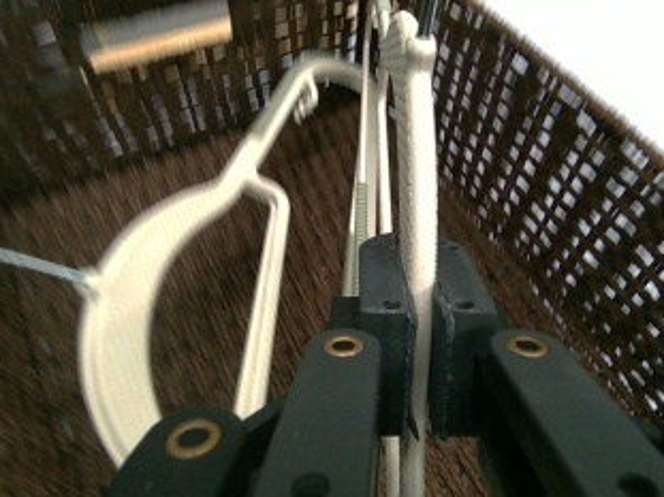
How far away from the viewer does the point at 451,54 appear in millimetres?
246

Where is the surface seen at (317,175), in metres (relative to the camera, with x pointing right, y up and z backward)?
(-0.009, 0.048, -0.307)

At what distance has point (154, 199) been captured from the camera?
0.292 m

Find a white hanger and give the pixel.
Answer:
[415, 152]

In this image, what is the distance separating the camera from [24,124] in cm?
25.7

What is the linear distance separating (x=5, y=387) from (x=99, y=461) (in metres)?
0.053

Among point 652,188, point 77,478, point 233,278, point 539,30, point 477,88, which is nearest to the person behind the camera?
point 652,188

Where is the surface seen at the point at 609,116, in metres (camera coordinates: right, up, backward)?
(0.109, 0.052, -0.174)

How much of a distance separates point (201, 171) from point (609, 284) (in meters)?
0.244

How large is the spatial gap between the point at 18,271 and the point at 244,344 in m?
0.130

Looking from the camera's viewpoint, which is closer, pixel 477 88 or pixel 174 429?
pixel 174 429

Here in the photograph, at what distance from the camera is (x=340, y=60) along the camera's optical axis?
1.041 feet

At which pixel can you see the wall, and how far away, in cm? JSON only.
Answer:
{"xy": [592, 225], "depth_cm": 20.5}

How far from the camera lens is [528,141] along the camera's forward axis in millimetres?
220

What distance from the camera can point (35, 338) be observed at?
243 millimetres

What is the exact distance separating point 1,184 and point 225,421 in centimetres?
27.9

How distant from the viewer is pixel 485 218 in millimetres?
281

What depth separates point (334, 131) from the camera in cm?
32.8

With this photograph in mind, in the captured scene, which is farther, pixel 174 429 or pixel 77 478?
pixel 77 478
